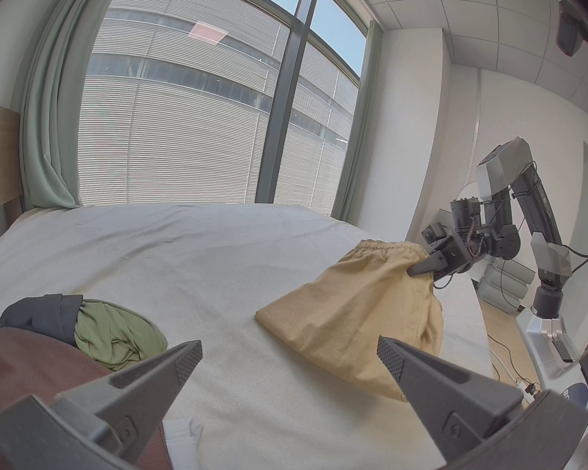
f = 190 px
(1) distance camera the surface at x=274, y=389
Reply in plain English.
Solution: Close to 7.5 inches.
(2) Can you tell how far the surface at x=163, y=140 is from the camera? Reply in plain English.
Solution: Estimated at 35.9 inches.
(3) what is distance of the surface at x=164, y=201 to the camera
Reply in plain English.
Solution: Maybe 40.8 inches.
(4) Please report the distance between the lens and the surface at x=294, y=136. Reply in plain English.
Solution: Its depth is about 59.4 inches.
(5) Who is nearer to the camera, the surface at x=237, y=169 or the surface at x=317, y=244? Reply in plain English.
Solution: The closer one is the surface at x=317, y=244.
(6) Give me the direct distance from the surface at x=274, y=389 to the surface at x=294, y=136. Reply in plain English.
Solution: Around 66.2 inches, point to point.
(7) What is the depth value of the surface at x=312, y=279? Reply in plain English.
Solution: I'd say 18.9 inches.
